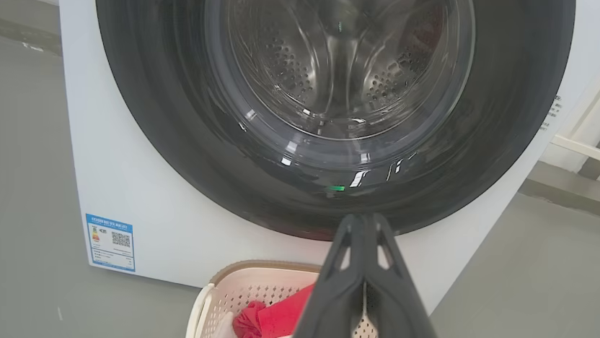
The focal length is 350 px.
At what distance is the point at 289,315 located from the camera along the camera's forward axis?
0.489m

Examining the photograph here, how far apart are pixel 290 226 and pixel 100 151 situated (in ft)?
0.886

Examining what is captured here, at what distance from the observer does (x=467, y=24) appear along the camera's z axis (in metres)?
0.370

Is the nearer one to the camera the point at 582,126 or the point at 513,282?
the point at 513,282

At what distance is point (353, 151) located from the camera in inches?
19.46

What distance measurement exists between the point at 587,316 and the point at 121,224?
1094 millimetres

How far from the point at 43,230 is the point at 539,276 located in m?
1.183

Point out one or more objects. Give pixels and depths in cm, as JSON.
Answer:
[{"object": "steel drum", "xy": [334, 58], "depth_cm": 45.4}]

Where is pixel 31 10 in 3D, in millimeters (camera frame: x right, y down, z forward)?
(-874, -519, 1305)

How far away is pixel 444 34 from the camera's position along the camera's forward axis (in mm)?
396

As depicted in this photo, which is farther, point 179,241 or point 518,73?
point 179,241

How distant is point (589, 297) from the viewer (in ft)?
2.810

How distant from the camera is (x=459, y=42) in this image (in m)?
0.390

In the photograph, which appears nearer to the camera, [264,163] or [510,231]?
[264,163]

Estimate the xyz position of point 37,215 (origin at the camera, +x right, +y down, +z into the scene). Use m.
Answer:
(-0.492, 0.090, 0.738)

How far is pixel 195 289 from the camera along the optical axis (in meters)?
0.653

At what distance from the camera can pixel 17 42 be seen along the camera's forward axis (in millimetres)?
1274

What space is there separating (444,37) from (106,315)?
0.642 meters
